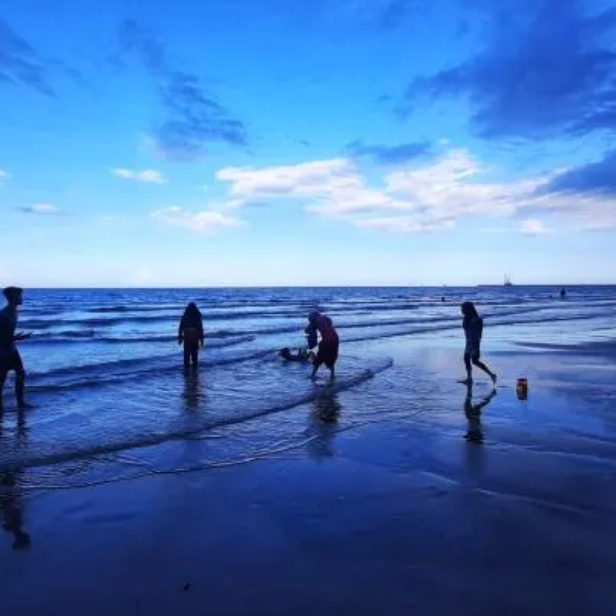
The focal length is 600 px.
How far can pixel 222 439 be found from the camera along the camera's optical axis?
963 centimetres

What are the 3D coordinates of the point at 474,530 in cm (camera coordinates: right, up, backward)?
(156, -210, -563)

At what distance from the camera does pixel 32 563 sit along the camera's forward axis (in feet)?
16.8

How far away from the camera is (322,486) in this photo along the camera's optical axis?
7.10 m

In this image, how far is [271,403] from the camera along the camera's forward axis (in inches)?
499

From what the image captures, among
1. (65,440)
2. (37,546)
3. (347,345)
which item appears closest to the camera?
(37,546)

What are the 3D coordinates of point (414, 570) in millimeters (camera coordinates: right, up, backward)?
(855, -2115, -4816)

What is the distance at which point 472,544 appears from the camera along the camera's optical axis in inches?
209

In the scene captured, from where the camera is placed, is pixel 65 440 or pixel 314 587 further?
pixel 65 440

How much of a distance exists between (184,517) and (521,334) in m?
26.4

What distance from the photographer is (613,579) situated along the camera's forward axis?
4569mm

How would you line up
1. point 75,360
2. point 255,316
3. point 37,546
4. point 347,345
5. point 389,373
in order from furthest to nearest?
point 255,316, point 347,345, point 75,360, point 389,373, point 37,546

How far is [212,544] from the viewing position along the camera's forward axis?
5451 mm

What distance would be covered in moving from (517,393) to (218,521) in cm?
867

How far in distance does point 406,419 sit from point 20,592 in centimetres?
736

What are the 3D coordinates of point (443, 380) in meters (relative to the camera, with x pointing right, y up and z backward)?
(3.47, -1.88, -15.26)

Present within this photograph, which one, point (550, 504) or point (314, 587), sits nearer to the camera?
point (314, 587)

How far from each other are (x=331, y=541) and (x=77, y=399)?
9.83 m

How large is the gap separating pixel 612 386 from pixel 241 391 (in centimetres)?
867

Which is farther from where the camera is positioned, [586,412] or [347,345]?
[347,345]

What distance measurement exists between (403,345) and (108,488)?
1925 centimetres

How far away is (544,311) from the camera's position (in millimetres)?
52723

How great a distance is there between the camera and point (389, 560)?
502 centimetres
